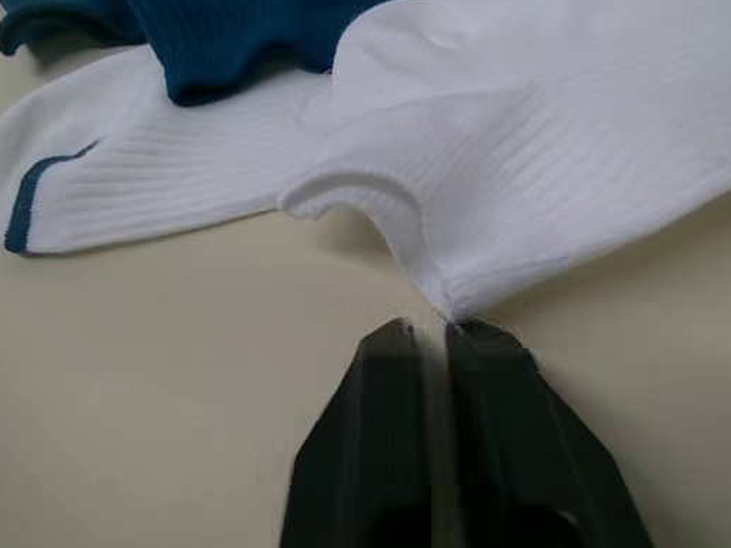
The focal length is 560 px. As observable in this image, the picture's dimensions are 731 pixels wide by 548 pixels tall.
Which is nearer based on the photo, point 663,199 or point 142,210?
point 663,199

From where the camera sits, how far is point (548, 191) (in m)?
0.099

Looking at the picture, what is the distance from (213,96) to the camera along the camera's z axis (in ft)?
0.508

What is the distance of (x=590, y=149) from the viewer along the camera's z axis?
101 millimetres

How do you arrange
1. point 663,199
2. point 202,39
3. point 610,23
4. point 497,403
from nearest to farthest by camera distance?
1. point 497,403
2. point 663,199
3. point 610,23
4. point 202,39

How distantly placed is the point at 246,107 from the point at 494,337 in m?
0.095

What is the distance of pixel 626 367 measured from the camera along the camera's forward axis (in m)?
0.089

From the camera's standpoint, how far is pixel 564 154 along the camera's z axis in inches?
4.03

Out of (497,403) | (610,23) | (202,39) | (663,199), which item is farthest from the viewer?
(202,39)

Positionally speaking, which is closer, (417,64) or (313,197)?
(313,197)

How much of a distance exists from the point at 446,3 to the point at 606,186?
7.9 cm

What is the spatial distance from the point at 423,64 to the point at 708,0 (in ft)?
0.209

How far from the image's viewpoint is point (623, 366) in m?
0.089

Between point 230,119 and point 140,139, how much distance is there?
25mm

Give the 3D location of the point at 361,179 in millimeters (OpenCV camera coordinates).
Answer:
(-1, -17, 100)

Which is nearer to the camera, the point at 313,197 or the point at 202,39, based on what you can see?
the point at 313,197

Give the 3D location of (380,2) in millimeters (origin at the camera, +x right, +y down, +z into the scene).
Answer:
(4, -75, 153)

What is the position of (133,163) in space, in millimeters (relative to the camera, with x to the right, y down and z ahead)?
(-60, -29, 147)

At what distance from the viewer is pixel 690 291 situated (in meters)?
0.093

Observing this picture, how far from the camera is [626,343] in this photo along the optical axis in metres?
0.091

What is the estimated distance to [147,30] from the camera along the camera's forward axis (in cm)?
16.8

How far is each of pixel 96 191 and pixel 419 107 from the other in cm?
8.6

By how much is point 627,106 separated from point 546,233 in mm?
33
